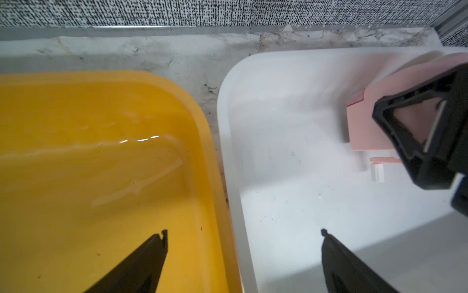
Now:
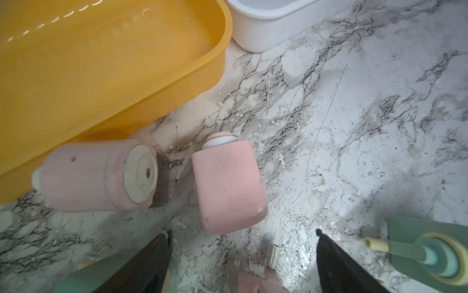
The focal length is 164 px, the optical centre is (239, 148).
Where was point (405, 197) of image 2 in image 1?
out of view
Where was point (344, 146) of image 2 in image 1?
out of view
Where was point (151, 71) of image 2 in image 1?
out of view
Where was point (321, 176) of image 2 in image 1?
out of view
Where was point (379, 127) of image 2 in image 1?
out of view
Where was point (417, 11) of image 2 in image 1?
out of view
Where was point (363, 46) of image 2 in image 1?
out of view
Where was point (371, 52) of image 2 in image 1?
out of view
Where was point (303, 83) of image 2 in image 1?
out of view
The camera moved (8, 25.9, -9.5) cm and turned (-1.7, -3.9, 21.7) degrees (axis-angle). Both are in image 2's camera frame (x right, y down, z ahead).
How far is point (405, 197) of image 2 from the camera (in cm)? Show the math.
Match in image 1: out of view, so can't triangulate
Estimated depth ≈ 20.3 cm
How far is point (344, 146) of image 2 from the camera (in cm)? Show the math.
Match in image 1: out of view, so can't triangulate
Estimated depth ≈ 21.7 cm
